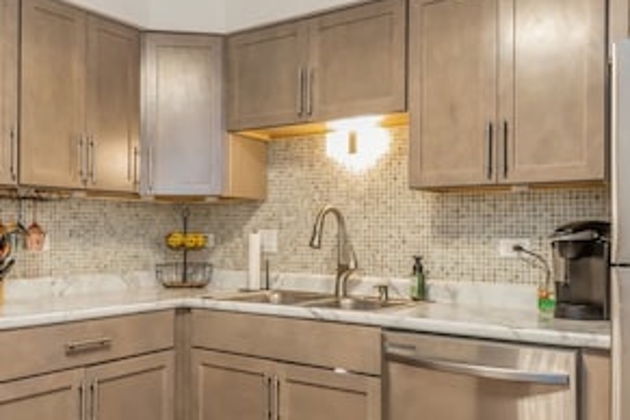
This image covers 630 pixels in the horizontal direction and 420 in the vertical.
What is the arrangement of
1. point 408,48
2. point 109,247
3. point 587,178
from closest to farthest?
point 587,178, point 408,48, point 109,247

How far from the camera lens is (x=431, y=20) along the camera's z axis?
2591 mm

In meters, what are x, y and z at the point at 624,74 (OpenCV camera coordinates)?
(0.81, -0.36, 1.81)

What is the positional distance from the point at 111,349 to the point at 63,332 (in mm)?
245

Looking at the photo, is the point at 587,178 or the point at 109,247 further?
the point at 109,247

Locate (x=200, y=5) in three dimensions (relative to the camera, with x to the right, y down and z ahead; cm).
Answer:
(-55, -97, 316)

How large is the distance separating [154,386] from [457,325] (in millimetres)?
1303

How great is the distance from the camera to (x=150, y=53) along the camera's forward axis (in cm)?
310

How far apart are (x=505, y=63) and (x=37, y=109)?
5.91 ft

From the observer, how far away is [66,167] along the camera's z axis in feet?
8.89

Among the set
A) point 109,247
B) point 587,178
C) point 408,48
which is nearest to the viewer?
point 587,178

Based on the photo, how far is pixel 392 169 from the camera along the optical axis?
3.05 meters

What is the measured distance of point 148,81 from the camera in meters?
3.09

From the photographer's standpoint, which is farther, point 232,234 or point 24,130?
point 232,234

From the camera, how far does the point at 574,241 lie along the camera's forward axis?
227 centimetres

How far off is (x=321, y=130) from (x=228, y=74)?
521mm

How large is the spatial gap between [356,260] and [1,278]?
1537 millimetres

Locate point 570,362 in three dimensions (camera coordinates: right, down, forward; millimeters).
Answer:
(744, 450, 1980)

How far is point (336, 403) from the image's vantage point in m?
2.46

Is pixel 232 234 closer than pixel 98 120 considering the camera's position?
No

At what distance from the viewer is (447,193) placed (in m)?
2.87

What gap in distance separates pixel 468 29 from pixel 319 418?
5.12ft

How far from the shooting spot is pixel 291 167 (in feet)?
11.1
